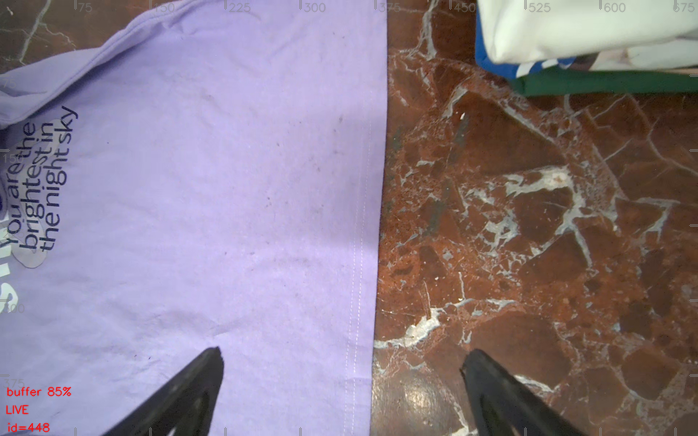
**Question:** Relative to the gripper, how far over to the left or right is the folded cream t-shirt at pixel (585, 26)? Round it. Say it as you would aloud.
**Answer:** Twelve centimetres right

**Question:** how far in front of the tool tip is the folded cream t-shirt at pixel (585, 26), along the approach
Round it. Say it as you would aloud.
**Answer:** Nine centimetres

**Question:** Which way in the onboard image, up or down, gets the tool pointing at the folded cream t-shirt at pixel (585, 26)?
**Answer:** Up

